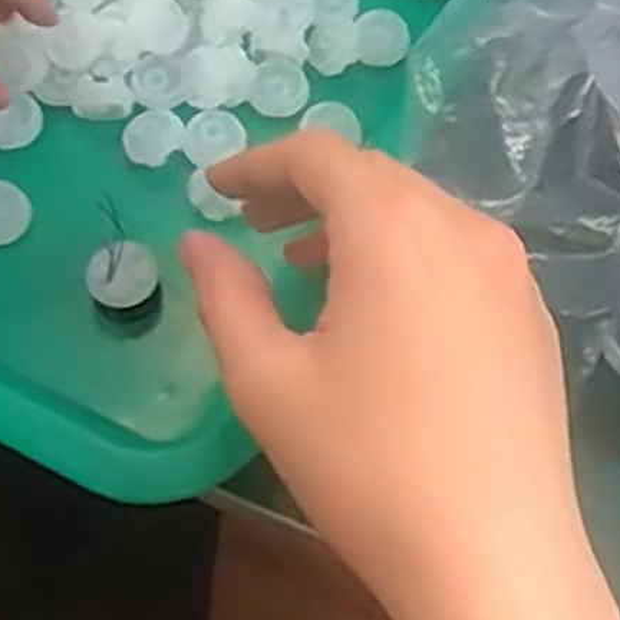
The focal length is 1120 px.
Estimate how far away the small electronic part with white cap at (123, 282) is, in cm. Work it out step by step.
Endpoints: (123, 240), (123, 324)
Physical size ≈ 2.6 cm
Size in the image = 324 − 240 = 84 px
Distance = focal length × physical size ÷ size in the image = 1120 × 2.6 ÷ 84 = 34.7 cm
